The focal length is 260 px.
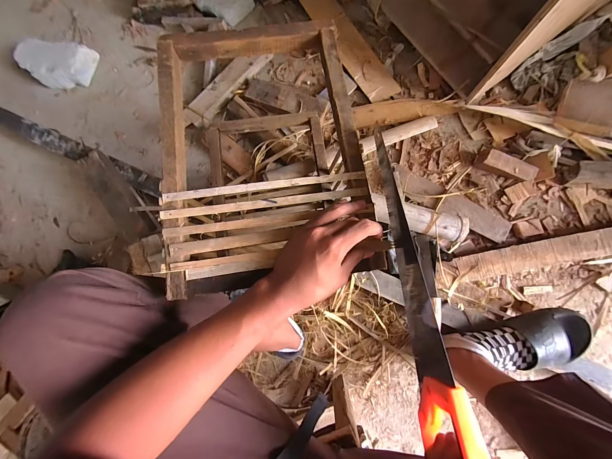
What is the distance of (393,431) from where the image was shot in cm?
65.3

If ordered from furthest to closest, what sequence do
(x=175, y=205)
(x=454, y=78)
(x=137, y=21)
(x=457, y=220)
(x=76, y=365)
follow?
(x=137, y=21), (x=454, y=78), (x=457, y=220), (x=175, y=205), (x=76, y=365)

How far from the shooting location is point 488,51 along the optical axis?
0.659 meters

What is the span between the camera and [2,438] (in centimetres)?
61.3

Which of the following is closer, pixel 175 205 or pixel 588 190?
pixel 175 205

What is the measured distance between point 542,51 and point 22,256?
1574 mm

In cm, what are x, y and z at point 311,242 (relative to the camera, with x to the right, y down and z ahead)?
(0.6, 1.5, 28.9)

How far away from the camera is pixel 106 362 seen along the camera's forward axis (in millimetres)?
273

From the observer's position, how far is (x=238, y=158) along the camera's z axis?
0.734 m

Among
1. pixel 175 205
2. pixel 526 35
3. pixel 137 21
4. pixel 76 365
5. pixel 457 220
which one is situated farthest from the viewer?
pixel 137 21

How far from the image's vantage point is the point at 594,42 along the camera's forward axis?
0.651 m

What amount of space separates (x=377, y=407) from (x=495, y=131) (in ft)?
2.591

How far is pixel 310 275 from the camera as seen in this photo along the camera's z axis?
28.6 centimetres

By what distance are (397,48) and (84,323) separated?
92.4 cm

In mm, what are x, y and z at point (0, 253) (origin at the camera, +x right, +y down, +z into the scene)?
(-944, 74, 802)

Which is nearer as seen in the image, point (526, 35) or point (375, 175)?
point (526, 35)

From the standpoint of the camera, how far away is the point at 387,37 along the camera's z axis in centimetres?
75.7

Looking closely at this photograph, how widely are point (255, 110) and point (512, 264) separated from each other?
79.8 cm

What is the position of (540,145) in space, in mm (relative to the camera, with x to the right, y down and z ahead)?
(599, -215, 662)

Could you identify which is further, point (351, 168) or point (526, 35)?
point (526, 35)

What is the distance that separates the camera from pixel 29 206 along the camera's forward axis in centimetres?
83.0

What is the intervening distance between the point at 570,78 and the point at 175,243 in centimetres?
99.4

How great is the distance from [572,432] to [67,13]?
5.341ft
